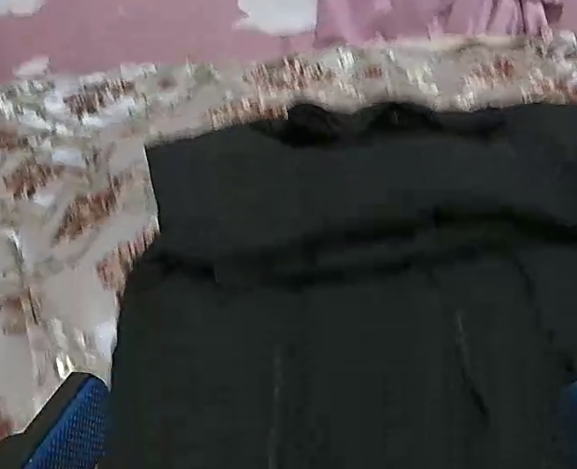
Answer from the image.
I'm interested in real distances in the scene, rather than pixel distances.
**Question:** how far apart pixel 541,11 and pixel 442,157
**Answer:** 1.1 m

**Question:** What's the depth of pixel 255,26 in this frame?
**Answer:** 1.4 m

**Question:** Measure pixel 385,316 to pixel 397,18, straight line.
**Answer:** 1.2 m

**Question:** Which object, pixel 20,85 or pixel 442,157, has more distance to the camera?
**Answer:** pixel 20,85

